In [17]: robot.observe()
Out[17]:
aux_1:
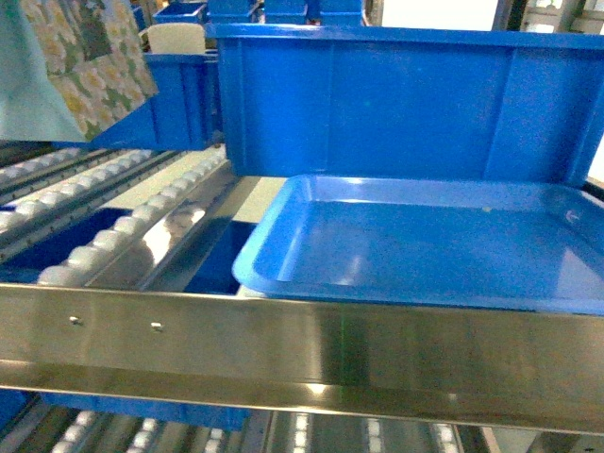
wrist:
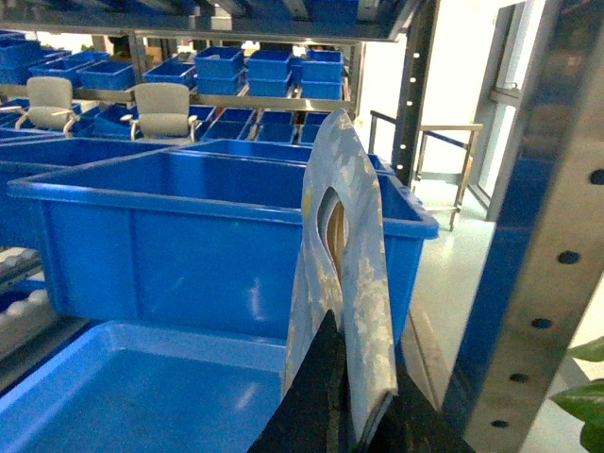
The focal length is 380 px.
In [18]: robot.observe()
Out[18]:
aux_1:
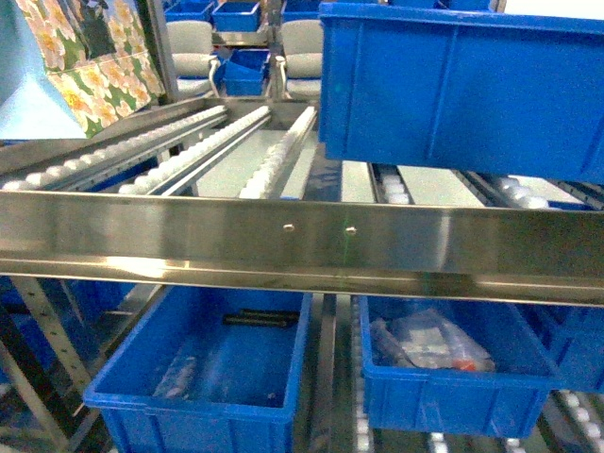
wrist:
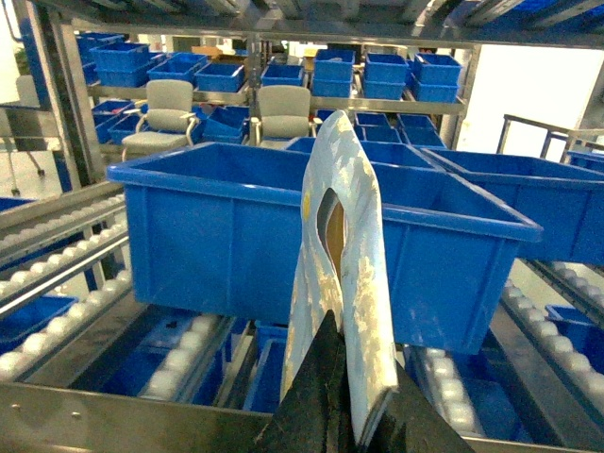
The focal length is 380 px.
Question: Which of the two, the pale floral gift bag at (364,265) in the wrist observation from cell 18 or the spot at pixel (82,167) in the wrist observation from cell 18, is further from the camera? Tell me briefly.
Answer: The spot at pixel (82,167) in the wrist observation from cell 18, I'd say.

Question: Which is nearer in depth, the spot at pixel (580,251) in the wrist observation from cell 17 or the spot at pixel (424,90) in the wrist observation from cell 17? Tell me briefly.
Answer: I'd say the spot at pixel (580,251) in the wrist observation from cell 17.

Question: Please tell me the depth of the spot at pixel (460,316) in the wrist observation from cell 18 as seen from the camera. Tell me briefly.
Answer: It's roughly 44.9 cm from the lens.

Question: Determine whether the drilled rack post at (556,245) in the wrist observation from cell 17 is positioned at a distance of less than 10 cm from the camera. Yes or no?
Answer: No

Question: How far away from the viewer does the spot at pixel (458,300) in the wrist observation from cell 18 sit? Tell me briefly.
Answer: 44.0 cm from the camera.

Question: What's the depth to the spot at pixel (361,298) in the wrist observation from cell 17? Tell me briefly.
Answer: Depth: 7.5 cm.

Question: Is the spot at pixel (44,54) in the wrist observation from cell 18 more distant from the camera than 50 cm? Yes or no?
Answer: Yes

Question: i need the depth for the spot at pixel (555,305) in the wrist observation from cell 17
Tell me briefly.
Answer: Around 23.6 cm.

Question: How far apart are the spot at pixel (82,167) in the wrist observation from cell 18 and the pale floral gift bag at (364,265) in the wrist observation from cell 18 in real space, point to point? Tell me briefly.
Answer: I'd say 119.0 cm.

